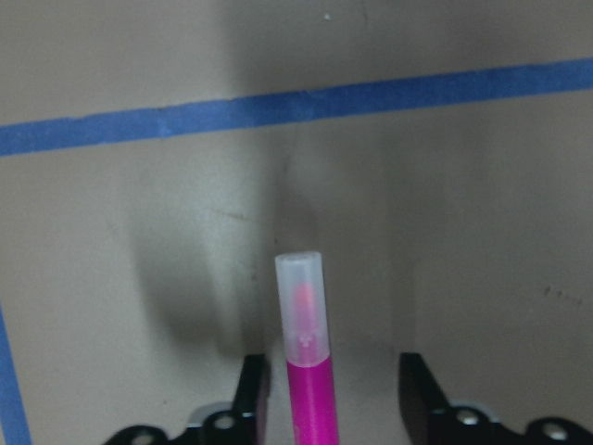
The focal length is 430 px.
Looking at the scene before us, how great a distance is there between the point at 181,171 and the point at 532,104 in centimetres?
12.0

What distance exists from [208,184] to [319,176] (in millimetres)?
38

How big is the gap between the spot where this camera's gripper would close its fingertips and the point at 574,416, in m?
0.09

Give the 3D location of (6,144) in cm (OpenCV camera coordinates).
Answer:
(-9.8, -2.7, 14.3)

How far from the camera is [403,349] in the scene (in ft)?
0.51

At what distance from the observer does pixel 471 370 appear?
0.16 m

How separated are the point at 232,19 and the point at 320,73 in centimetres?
3.3

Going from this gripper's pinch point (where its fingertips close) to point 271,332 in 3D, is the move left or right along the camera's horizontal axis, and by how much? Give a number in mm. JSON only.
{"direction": "left", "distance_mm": 22}

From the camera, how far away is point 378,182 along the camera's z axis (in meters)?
0.15

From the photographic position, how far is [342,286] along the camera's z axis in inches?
6.00

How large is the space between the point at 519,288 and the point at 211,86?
0.419 ft

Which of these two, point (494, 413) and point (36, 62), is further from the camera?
point (494, 413)

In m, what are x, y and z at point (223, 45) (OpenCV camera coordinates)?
(-0.024, -0.058, 0.140)

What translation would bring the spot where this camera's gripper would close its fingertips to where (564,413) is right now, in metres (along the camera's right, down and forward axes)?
(0.087, 0.014, 0.000)

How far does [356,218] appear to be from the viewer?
149 mm

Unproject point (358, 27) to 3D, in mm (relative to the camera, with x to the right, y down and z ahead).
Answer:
(19, -64, 139)

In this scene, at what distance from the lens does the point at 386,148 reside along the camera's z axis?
0.476 ft

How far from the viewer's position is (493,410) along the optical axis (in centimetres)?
16.0

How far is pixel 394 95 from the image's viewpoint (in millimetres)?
143

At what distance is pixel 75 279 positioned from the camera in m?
0.15

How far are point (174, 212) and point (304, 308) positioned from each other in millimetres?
55

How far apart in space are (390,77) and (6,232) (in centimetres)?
14.1
